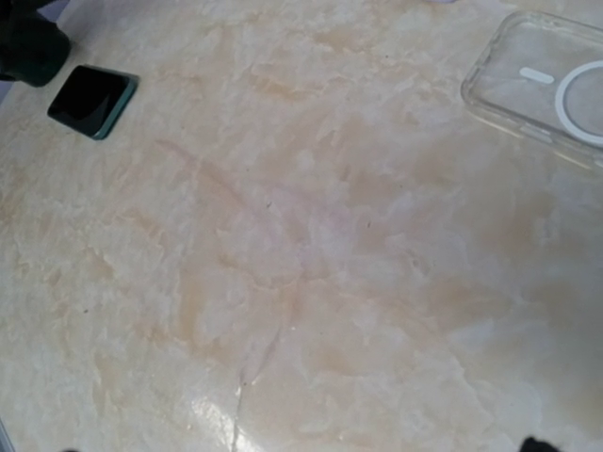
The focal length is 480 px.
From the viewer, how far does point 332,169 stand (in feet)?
0.978

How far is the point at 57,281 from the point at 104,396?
131mm

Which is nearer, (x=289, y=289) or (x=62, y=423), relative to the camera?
(x=289, y=289)

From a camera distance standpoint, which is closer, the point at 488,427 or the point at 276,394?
the point at 488,427

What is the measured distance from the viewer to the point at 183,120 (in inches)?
15.40

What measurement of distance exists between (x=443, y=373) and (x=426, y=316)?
3.0cm

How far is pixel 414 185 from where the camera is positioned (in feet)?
0.877

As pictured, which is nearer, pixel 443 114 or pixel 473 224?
pixel 473 224

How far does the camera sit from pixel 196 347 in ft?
0.993

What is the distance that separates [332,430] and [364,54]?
0.791ft

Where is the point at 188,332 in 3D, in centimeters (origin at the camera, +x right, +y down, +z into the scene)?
(-7.1, 7.0, 31.0)

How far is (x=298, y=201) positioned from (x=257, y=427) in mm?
139

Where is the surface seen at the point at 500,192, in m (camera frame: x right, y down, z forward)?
(0.107, -0.018, 0.240)

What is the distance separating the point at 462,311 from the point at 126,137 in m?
0.333

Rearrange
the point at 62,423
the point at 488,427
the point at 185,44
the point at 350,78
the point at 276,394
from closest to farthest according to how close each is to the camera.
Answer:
the point at 488,427 → the point at 276,394 → the point at 350,78 → the point at 62,423 → the point at 185,44

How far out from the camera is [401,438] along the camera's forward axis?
0.729ft

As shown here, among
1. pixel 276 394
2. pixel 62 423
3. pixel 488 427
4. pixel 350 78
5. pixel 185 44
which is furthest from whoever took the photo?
pixel 185 44

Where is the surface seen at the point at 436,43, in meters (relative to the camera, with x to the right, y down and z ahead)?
(0.090, -0.118, 0.293)

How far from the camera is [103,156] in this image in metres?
0.435

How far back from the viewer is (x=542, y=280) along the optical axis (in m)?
0.215

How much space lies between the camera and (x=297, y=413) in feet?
0.831

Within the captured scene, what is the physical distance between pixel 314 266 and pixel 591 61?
0.651ft

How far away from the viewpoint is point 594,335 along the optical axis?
0.195 m
